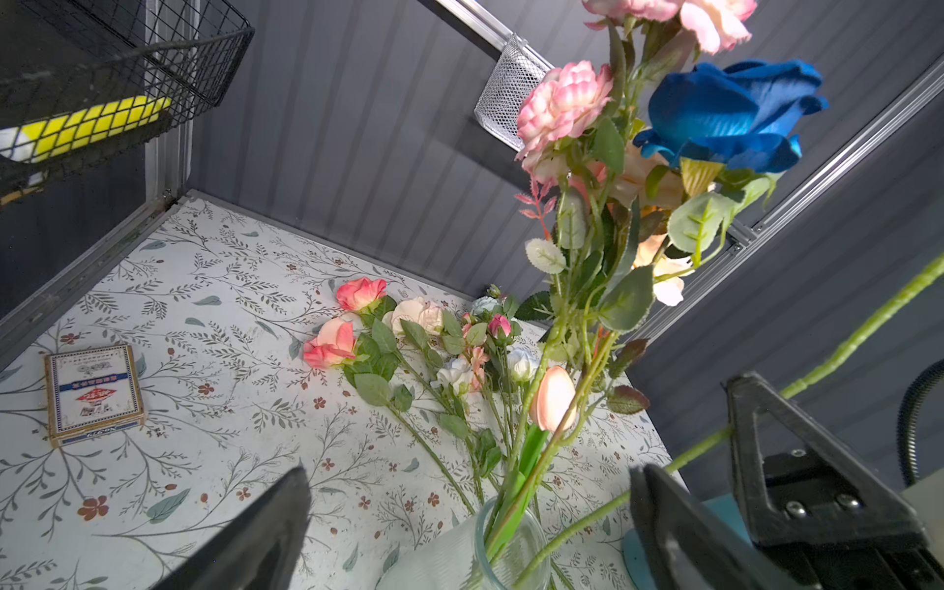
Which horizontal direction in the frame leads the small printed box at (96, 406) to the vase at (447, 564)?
right
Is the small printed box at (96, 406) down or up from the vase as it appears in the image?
up
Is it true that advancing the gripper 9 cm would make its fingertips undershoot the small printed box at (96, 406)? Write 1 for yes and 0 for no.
1
